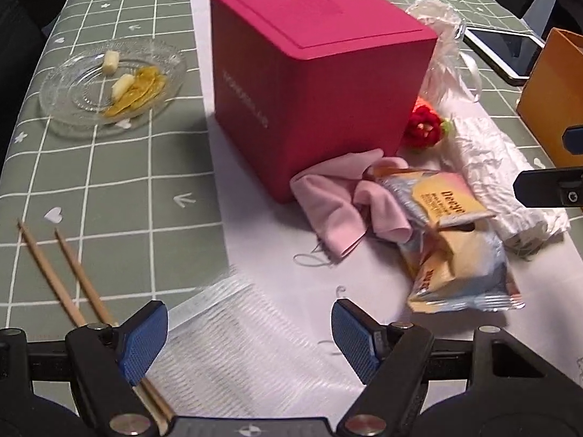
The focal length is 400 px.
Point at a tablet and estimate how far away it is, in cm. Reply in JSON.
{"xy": [511, 53], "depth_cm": 45.1}
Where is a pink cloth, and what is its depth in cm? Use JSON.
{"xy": [329, 189], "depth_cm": 25.6}
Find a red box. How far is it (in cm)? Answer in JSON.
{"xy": [320, 68], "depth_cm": 19.8}
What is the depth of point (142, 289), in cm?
23.7
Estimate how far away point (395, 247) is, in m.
0.260
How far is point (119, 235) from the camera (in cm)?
26.0
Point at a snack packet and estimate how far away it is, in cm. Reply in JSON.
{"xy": [454, 257], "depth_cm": 20.8}
